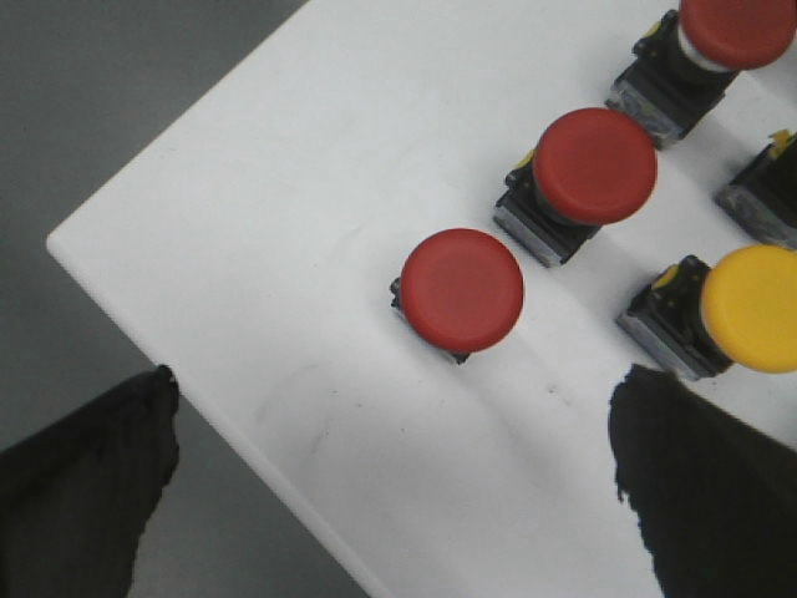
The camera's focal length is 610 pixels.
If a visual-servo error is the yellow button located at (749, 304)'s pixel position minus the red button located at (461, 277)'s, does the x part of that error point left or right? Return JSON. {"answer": "right"}
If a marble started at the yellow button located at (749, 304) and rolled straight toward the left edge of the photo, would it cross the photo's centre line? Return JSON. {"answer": "yes"}
